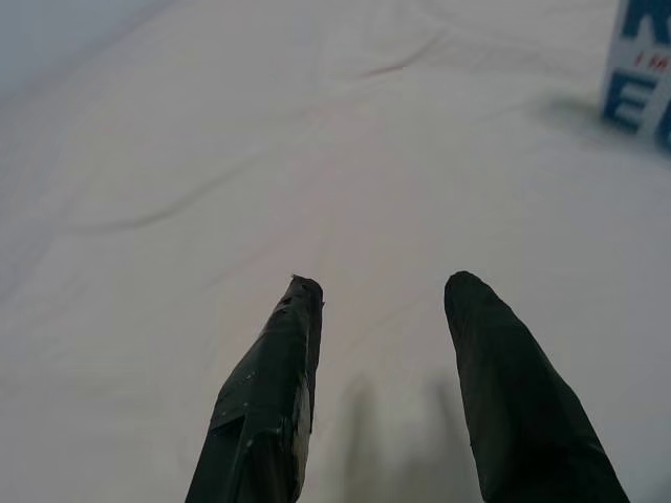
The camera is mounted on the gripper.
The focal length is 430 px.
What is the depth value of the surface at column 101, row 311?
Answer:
about 32.8 cm
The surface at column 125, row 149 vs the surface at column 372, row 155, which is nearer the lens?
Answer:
the surface at column 372, row 155
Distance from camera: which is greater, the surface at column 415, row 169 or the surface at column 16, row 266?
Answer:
the surface at column 16, row 266
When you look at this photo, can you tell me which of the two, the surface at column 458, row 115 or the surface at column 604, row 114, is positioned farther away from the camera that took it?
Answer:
the surface at column 458, row 115
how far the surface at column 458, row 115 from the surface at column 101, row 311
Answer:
about 30.9 cm
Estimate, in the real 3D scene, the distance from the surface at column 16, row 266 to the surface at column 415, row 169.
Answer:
about 37.7 cm
